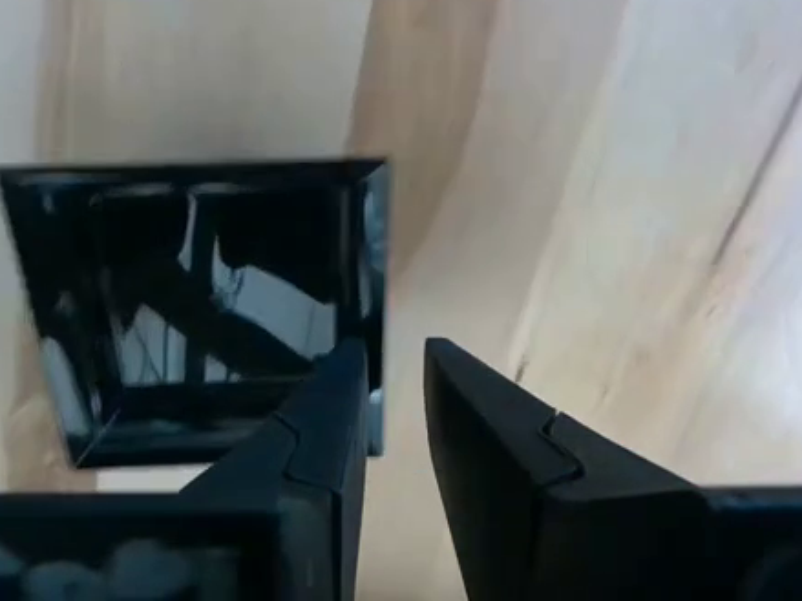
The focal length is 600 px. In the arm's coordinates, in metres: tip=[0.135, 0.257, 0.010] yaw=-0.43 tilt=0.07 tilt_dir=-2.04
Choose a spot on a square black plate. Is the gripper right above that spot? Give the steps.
Square black plate: pixel (205, 265)
Going straight down, the gripper lands at: (402, 324)
Gap right in the image: about -0.037 m
Gap up in the image: about 0.017 m
Image right, in the arm's axes = (cos(yaw), sin(yaw)) = (cos(-0.43), sin(-0.43)) = (0.909, -0.417)
Image up, in the arm's axes = (-sin(yaw), cos(yaw)) = (0.417, 0.909)
Move = gap right * image right + gap up * image up = -0.037 * (0.909, -0.417) + 0.017 * (0.417, 0.909) = (-0.027, 0.031) m
New position = tip + move = (0.135, 0.257) + (-0.027, 0.031) = (0.108, 0.288) m
Length of the move = sqrt((-0.027)^2 + 0.031^2) = 0.041 m
Lined up (within 0.02 m)? 0.041 >= 0.02, so no
